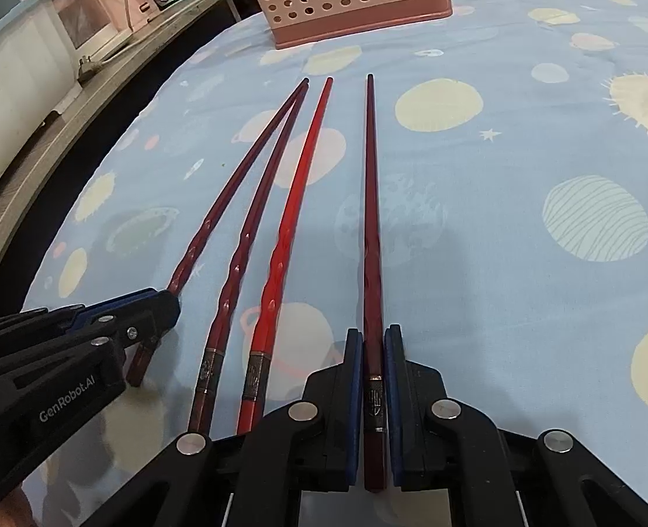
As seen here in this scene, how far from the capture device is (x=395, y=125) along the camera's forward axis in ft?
0.62

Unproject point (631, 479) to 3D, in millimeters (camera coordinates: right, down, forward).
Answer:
(92, 70, 66)

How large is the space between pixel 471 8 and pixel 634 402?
13.36 inches

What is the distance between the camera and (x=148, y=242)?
219mm

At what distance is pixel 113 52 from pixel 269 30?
0.32 m

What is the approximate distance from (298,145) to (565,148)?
0.15 m

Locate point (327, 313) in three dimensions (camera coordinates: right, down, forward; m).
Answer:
(0.001, 0.020, 0.143)

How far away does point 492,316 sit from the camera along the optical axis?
11.7 centimetres

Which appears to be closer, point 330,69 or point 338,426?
point 338,426

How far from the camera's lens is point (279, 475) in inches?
2.28

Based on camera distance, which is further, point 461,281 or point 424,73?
point 424,73

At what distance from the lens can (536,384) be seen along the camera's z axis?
98 mm

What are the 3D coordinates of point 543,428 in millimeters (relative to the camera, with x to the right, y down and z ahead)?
(67, 53, 90)

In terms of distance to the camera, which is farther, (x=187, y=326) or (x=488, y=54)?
(x=488, y=54)

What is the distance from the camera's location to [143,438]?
143mm

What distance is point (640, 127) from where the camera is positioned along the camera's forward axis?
127 millimetres

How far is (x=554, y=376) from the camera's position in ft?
0.32

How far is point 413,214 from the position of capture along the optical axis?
0.502 ft

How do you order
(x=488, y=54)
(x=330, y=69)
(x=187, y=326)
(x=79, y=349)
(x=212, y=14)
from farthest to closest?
(x=212, y=14) > (x=330, y=69) > (x=488, y=54) > (x=187, y=326) > (x=79, y=349)

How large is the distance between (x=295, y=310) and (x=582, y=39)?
0.28 metres

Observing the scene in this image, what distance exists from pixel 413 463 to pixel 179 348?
133 millimetres

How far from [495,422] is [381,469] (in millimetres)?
39

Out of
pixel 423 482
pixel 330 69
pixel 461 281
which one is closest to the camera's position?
pixel 423 482
